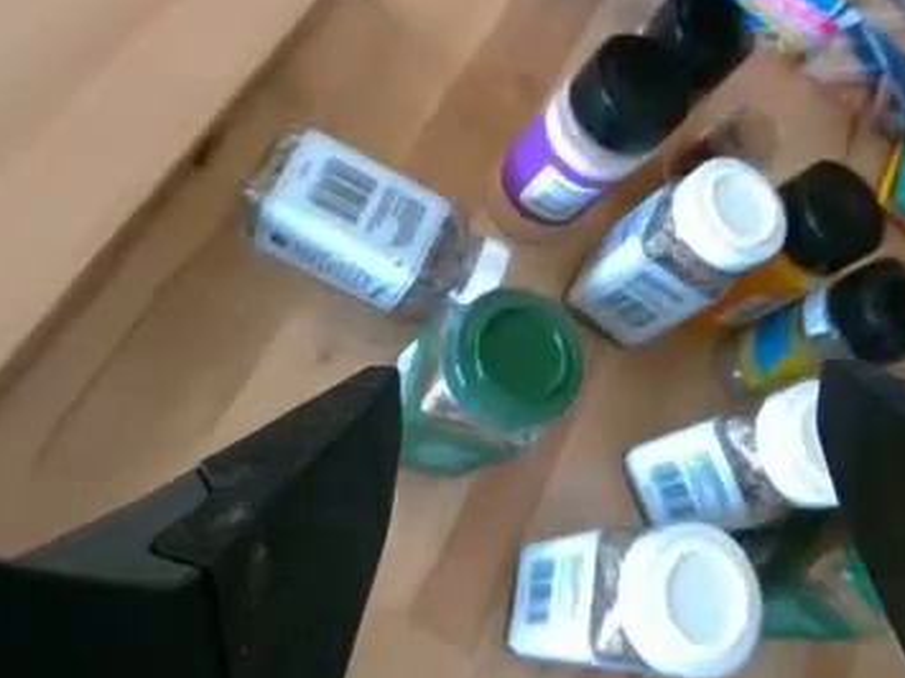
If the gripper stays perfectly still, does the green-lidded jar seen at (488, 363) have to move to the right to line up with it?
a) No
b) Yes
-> b
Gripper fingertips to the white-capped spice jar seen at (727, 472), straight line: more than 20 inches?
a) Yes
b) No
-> b
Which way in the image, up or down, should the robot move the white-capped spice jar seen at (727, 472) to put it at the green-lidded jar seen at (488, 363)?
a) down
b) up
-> b
